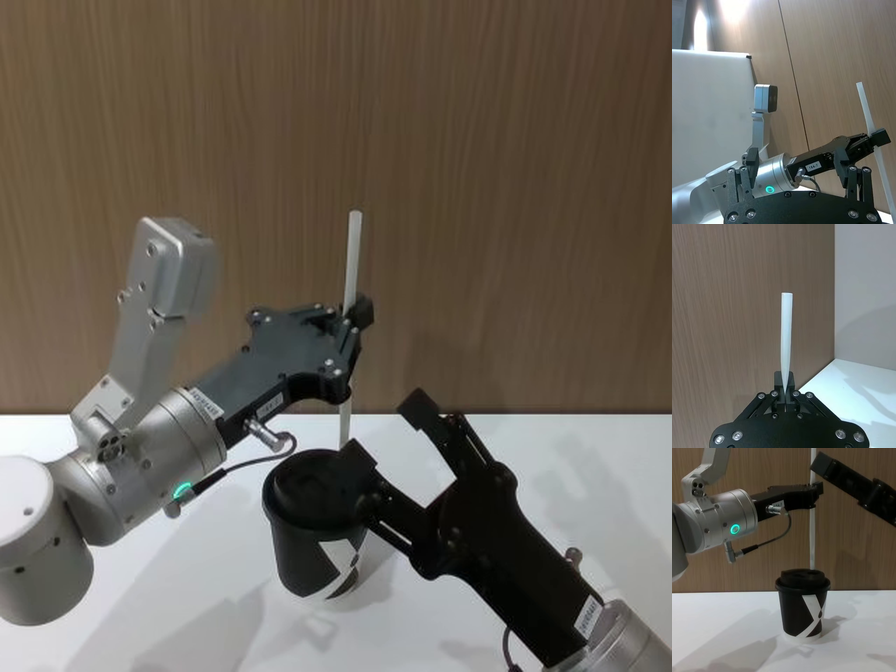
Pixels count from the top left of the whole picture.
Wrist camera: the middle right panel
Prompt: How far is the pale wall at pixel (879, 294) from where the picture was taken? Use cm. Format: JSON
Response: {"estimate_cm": 62.5}

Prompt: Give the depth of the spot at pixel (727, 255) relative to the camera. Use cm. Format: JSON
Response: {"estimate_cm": 32.5}

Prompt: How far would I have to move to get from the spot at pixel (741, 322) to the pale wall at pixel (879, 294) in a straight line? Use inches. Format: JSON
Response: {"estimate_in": 19.4}

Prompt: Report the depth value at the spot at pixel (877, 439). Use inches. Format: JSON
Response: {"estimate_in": 15.6}

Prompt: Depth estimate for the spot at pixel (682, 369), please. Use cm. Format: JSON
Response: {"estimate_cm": 28.7}

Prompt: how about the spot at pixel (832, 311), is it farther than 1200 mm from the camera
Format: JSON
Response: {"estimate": false}

